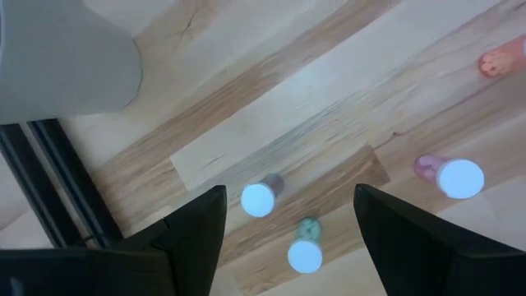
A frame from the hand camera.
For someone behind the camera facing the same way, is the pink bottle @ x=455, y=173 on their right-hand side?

Yes

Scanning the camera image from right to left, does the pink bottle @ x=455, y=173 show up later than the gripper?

No

